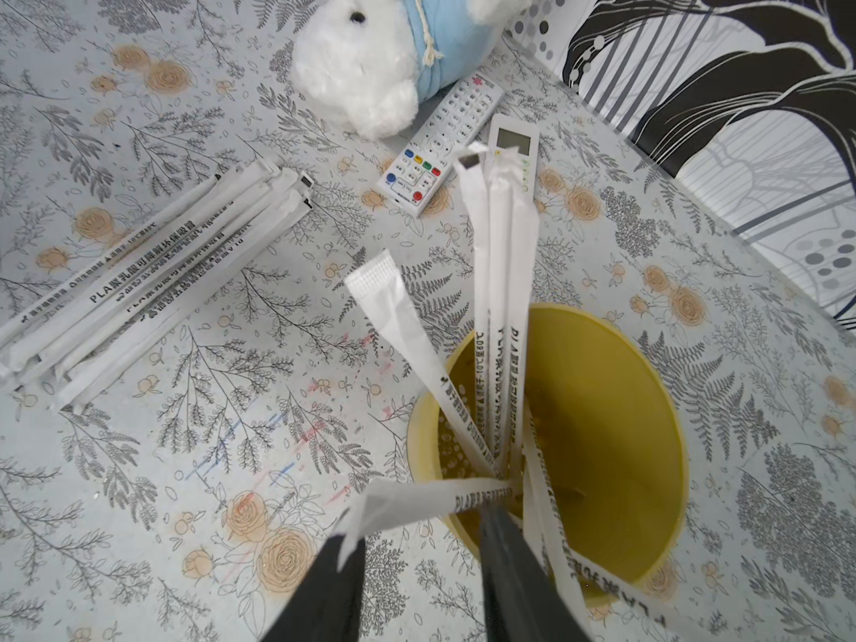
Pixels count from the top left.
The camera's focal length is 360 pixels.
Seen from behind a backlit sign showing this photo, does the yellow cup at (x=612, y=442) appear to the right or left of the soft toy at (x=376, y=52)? left
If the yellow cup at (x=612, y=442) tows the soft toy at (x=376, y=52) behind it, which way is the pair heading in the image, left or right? right
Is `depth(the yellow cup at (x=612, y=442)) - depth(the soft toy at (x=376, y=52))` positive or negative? negative
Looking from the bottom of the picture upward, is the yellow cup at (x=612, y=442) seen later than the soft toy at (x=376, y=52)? no
